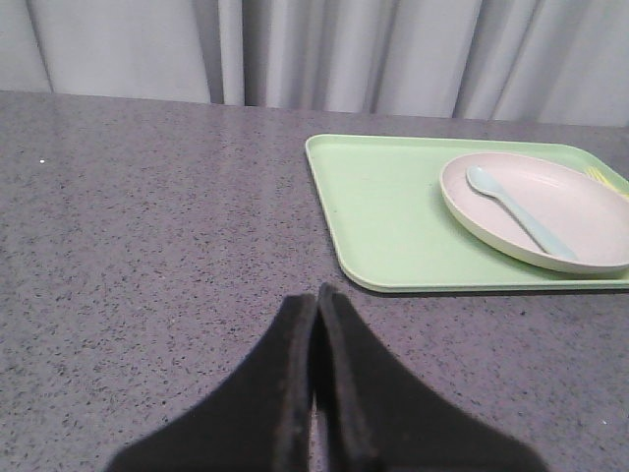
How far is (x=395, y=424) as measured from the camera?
0.065 metres

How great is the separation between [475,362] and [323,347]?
26.3cm

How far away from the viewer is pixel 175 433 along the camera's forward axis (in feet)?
0.208

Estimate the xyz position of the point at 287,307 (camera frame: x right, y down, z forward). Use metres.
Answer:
(-0.006, 0.021, 0.111)

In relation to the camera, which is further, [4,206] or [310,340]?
[4,206]

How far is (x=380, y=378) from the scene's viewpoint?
0.258 ft

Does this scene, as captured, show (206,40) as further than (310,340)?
Yes

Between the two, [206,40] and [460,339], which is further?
[206,40]

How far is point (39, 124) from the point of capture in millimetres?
537

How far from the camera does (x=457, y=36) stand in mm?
651

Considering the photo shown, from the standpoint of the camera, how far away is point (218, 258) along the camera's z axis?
390 mm

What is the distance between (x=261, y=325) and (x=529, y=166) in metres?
0.378

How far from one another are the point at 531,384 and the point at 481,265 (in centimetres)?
11.8

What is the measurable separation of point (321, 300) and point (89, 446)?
8.27 inches

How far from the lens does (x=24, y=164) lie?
46.7 cm

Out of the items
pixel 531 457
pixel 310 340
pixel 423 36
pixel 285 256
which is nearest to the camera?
pixel 531 457

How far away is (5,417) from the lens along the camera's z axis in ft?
0.859

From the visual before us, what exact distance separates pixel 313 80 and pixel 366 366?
635 mm

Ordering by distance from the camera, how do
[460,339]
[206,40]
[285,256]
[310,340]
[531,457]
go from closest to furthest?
[531,457]
[310,340]
[460,339]
[285,256]
[206,40]

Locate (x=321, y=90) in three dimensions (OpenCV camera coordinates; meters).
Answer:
(0.009, -0.176, 0.689)

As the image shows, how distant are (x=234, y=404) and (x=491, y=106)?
2.418ft

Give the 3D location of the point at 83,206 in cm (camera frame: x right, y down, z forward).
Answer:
(-20.3, -0.6, 42.4)

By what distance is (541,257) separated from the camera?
0.396 metres
